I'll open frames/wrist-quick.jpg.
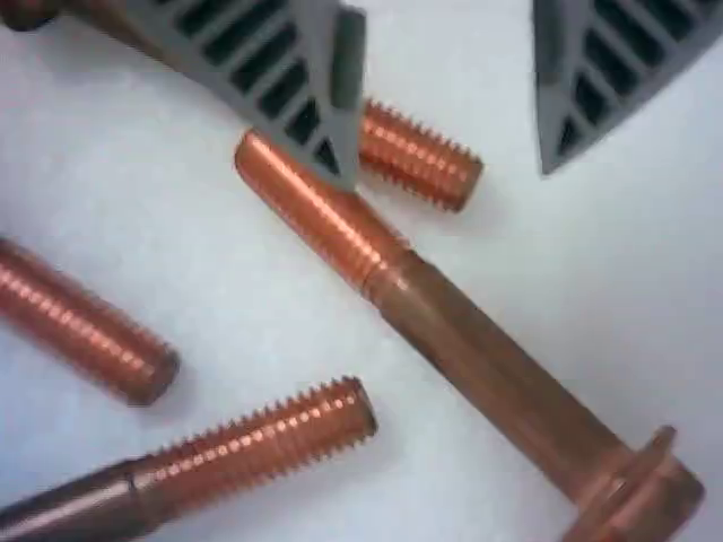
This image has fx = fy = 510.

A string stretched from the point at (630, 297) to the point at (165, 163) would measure 14.6 centimeters.
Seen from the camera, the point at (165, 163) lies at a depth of 15.1 centimeters.
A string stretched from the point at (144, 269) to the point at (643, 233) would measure 15.1 centimeters.
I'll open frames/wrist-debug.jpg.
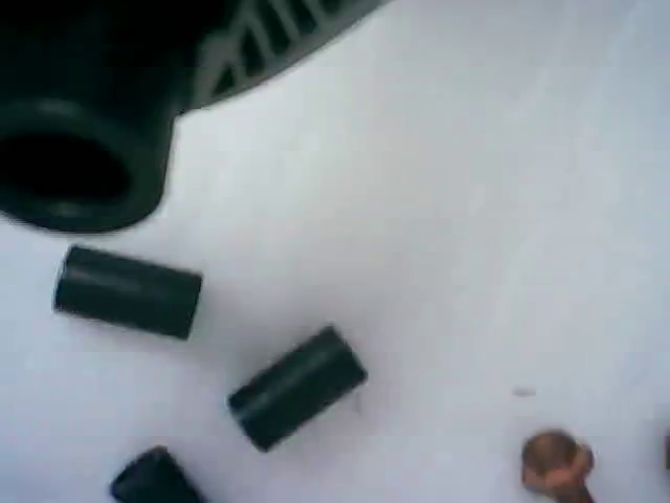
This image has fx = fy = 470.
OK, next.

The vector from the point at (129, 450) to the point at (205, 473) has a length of 4.4 centimeters.
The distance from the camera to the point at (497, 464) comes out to 27.0 centimeters.
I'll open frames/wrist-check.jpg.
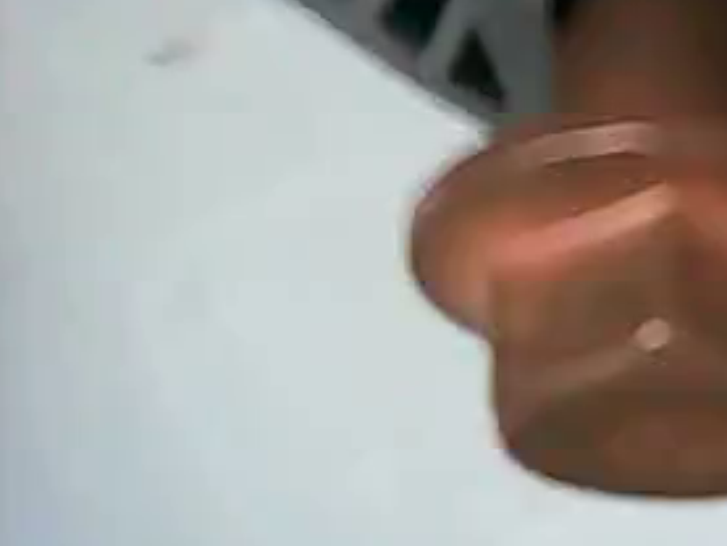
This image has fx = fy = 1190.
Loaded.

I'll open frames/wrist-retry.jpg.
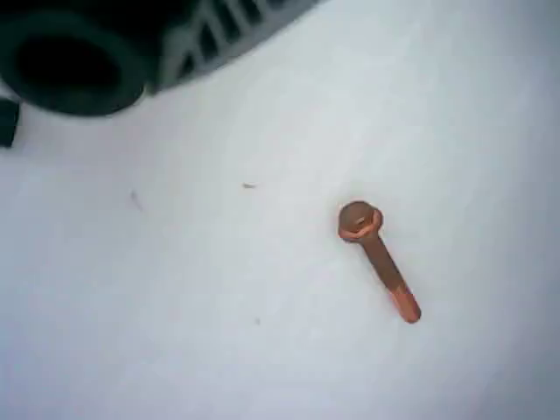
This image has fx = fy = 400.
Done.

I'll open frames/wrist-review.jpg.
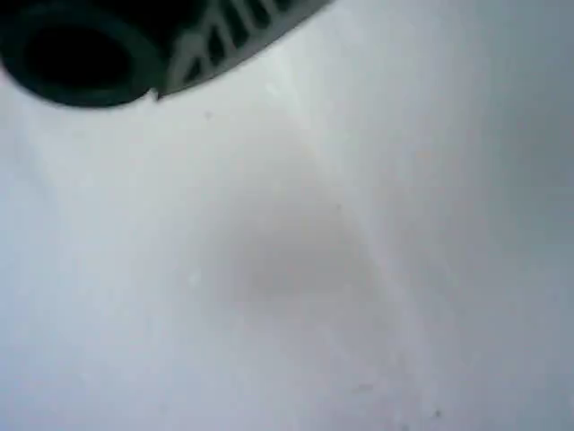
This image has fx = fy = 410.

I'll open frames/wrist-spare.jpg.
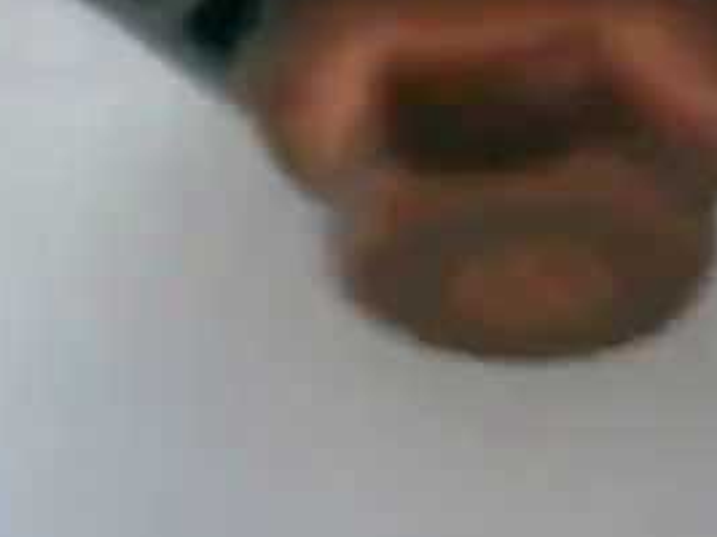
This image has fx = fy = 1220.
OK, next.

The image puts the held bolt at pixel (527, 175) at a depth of 7.0 centimeters.
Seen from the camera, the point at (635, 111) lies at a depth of 7.2 centimeters.
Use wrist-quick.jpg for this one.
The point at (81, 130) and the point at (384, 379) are 11.9 centimeters apart.
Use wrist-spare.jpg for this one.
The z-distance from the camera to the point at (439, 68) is 7.2 centimeters.
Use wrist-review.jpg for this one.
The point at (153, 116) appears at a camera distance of 23.4 centimeters.
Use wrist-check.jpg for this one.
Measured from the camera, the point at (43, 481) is 30.4 centimeters away.
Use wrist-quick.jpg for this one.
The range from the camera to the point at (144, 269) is 16.0 centimeters.
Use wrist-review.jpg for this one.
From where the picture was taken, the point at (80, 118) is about 23.6 centimeters away.
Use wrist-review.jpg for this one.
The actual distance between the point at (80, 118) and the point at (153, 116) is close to 4.3 centimeters.
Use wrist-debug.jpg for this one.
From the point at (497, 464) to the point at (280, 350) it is 13.9 centimeters.
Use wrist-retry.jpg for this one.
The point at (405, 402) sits 26.9 centimeters from the camera.
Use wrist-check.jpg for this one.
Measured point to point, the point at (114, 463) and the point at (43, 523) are 2.4 centimeters apart.
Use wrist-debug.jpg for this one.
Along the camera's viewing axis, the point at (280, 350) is 27.9 centimeters out.
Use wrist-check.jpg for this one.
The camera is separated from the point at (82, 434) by 30.6 centimeters.
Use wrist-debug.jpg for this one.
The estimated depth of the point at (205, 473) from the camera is 26.4 centimeters.
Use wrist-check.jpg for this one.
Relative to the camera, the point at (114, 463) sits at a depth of 30.5 centimeters.
